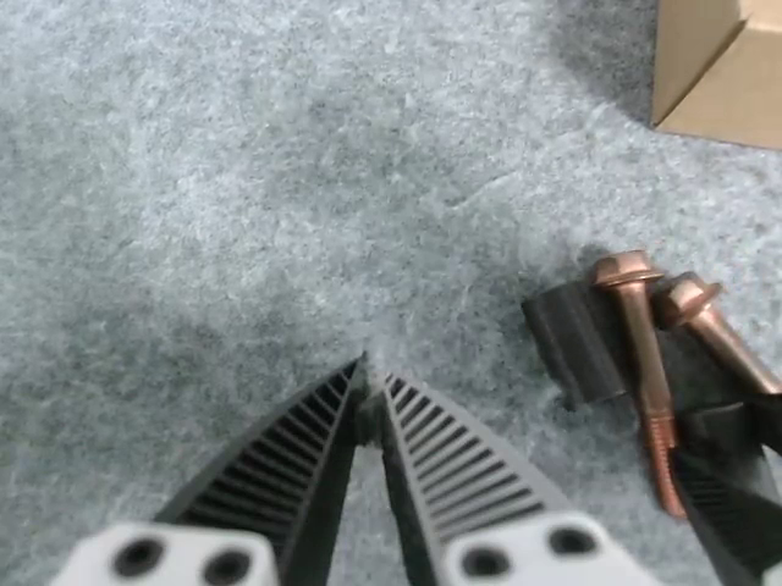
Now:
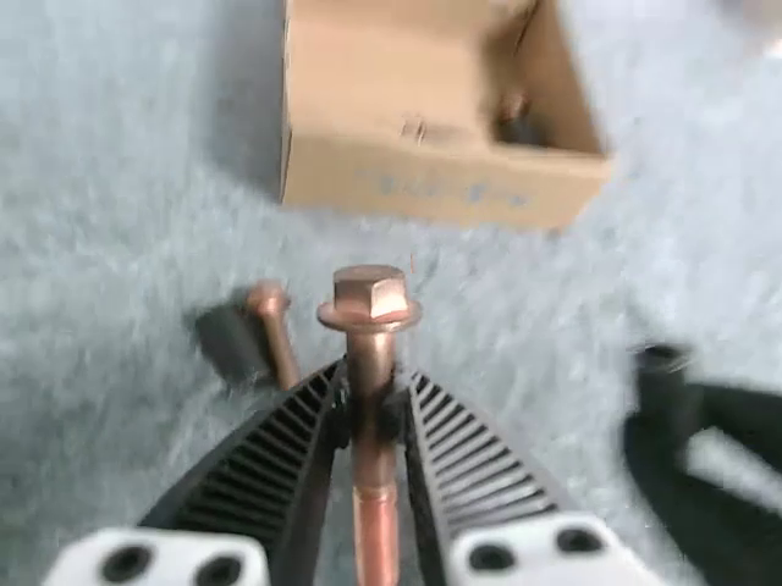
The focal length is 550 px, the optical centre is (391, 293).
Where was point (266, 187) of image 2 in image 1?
[634, 99]
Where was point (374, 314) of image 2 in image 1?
moved
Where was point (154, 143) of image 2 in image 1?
[486, 30]
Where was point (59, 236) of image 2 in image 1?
[374, 160]
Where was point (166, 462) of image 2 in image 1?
hidden
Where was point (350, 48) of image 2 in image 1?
out of view
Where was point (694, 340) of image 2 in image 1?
out of view
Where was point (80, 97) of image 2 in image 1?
out of view
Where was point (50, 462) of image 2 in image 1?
[369, 453]
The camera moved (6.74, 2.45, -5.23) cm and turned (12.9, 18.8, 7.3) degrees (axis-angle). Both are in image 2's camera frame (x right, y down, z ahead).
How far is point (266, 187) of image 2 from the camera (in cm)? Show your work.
Match in image 1: (634, 99)
Lens distortion: small
Without the rotation = (634, 99) rotated by (-12.9, -18.8, -7.3) degrees = (417, 225)
Shift in x = 417 - 266 = 151 px
Pixels from centre = 417 - 391 = 26 px
Depth = (focal length * move right - pixels from centre * move ahead) / shift = (550 * 6.74 - 26 * (-5.23)) / 151 = (3707 - (-135.98)) / 151 = 3842.98 / 151 = 25.5 cm
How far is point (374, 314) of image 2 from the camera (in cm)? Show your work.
Match in image 1: it moved, so can't triangulate
Depth ~ 11.0 cm
